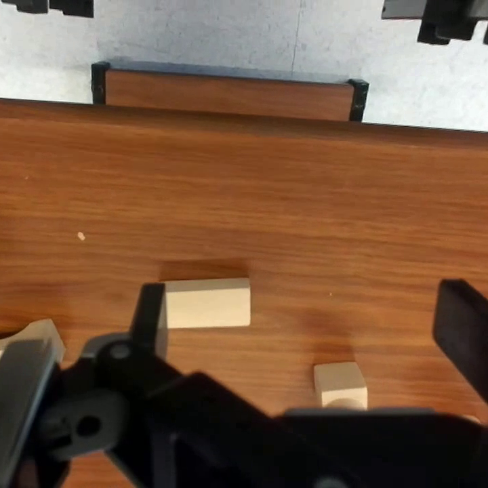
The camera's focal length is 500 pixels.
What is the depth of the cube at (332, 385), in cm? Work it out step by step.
Real size ≈ 3.4 cm
Endpoints: (314, 385), (366, 385)
Apparent size = 366 − 314 = 52 px
Distance from the camera = focal length × real size ÷ apparent size = 500 × 3.4 ÷ 52 = 32.7 cm
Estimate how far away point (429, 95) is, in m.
1.053
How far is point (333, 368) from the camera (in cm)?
35.6
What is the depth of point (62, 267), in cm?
33.2
